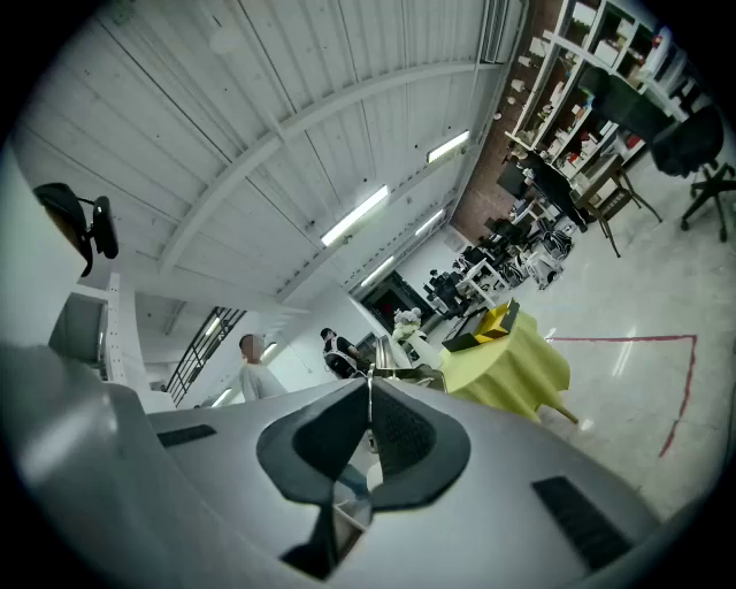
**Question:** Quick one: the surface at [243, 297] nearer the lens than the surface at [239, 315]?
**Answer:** yep

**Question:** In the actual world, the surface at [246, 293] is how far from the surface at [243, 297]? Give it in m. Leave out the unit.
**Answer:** 0.12

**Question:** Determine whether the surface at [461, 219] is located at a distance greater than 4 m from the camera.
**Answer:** yep

